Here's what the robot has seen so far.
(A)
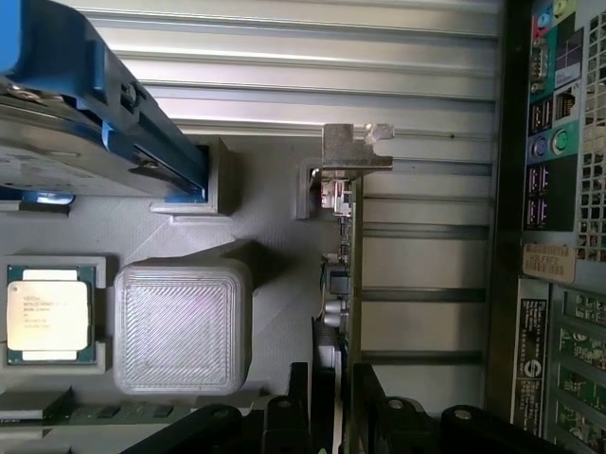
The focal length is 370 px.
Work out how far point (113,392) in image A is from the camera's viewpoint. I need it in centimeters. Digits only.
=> 21.1
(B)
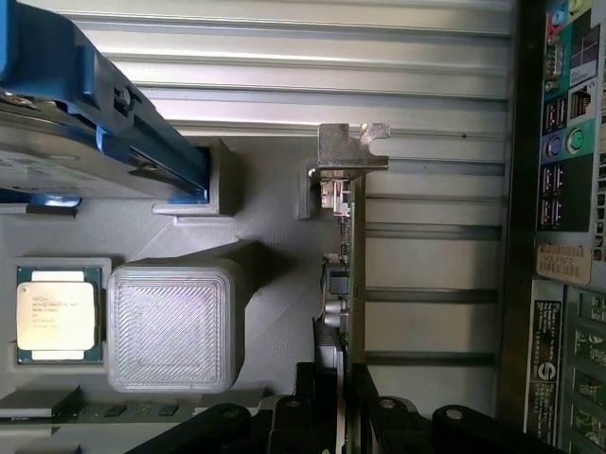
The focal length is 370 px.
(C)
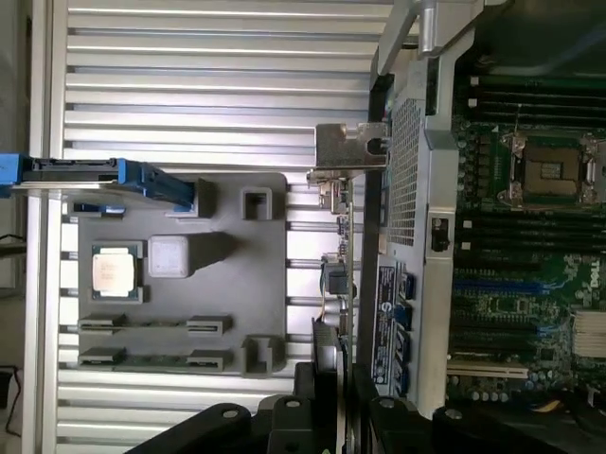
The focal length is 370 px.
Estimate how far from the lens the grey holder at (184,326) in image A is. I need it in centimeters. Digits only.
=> 7.8
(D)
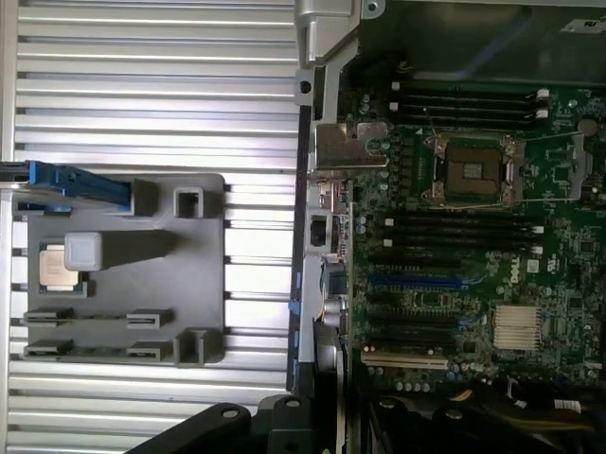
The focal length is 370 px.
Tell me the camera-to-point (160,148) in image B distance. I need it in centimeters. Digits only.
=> 11.7
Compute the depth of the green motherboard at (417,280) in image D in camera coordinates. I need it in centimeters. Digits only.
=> 38.1
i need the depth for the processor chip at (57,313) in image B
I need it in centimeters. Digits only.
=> 19.7
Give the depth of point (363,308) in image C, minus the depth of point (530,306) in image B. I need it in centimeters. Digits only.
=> 16.4
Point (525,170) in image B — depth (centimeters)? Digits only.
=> 20.3
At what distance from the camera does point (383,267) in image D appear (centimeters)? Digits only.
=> 38.2
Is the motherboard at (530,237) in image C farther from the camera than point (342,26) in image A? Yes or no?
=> yes
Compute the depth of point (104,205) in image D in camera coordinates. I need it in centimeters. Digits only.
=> 36.5
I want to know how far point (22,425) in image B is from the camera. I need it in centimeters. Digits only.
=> 18.7
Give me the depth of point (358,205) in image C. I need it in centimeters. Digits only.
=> 38.1
